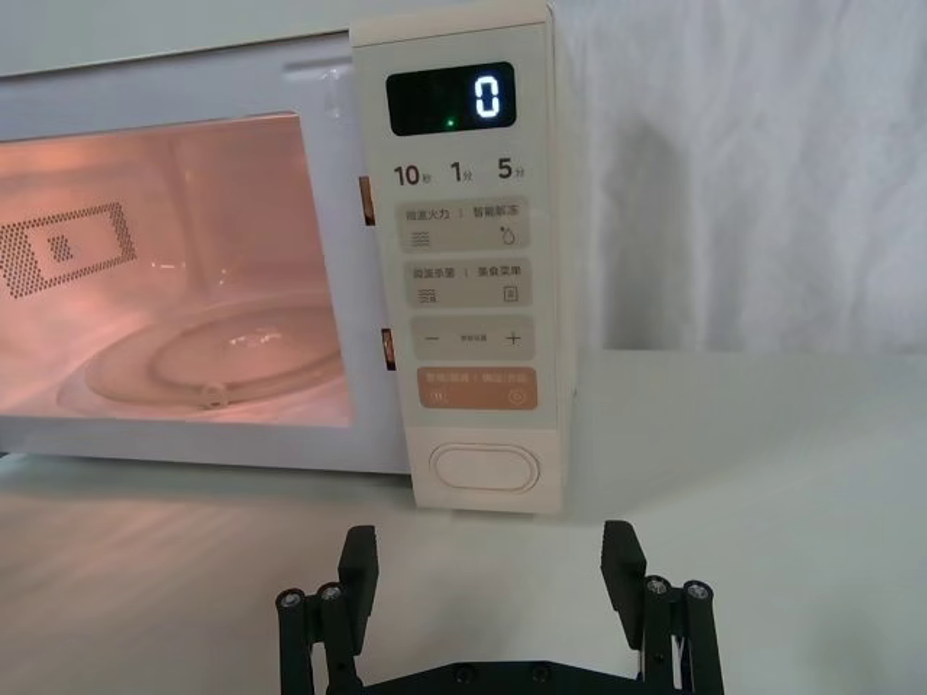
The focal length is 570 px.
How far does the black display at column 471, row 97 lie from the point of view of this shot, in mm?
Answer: 226 mm
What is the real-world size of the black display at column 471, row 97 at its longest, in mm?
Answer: 51 mm
